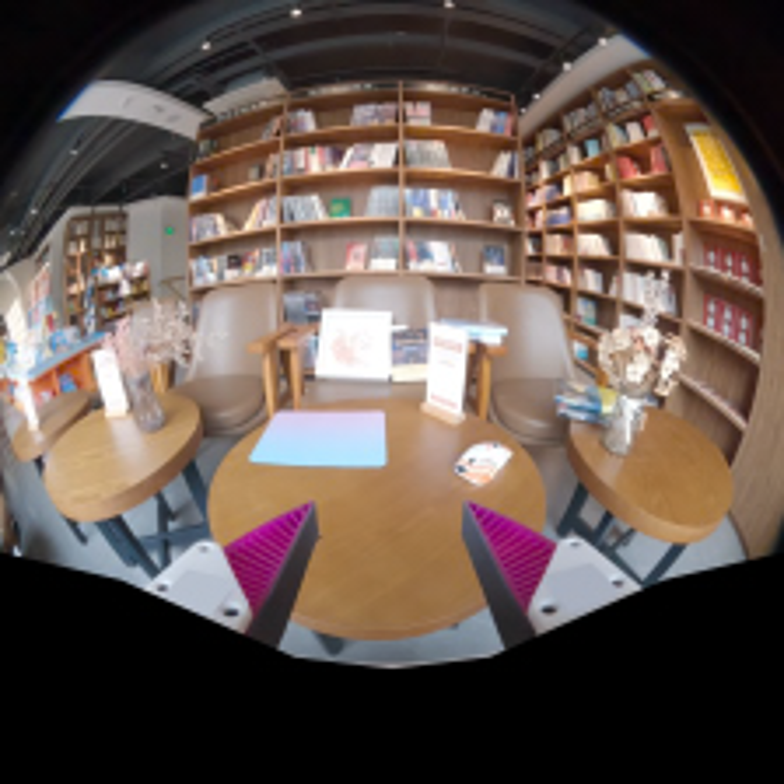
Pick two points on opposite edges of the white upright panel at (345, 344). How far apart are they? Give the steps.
Actual size ≈ 28.0 cm
Edge pixels: (320, 344), (390, 344)
Size in the image = 390 − 320 = 70 px
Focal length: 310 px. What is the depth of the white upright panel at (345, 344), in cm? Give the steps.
Distance = focal length × actual size / size in the image = 310 × 28.0 / 70 = 124.0 cm
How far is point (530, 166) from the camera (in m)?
3.07
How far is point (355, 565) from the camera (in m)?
0.34
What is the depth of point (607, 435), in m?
0.55
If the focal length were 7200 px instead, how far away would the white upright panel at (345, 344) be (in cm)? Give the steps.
Distance = focal length × actual size / size in the image = 7200 × 28.0 / 70 = 2880.0 cm
